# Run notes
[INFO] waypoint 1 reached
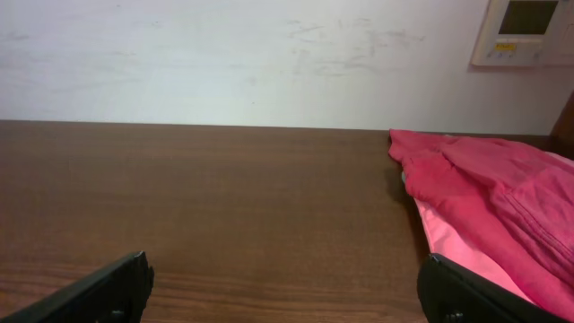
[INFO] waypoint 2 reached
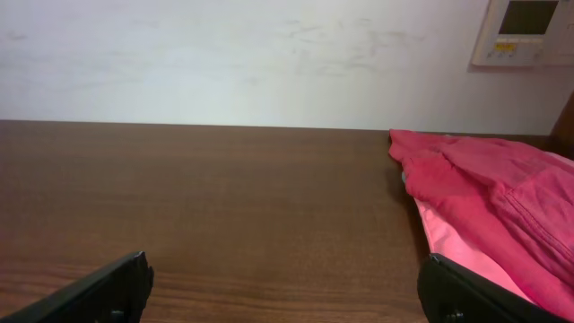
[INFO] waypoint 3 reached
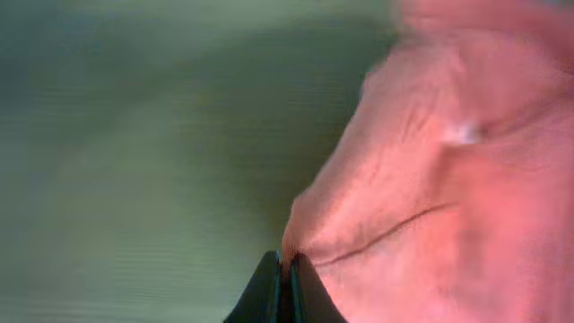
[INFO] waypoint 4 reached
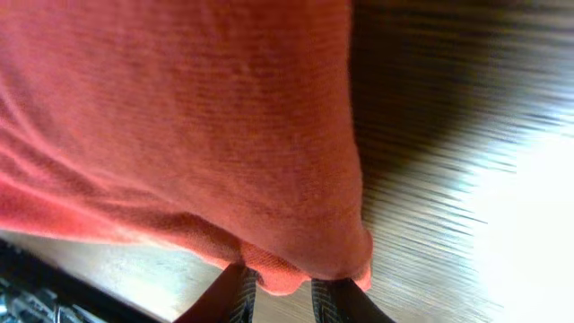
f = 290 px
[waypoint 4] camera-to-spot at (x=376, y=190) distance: 7.2 cm
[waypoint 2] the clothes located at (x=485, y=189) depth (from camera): 34.1 cm
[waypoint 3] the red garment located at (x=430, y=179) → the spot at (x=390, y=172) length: 3.9 cm
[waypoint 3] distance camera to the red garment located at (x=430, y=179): 25.7 cm
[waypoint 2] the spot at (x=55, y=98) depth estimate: 61.1 cm
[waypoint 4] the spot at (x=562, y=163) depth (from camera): 5.1 cm
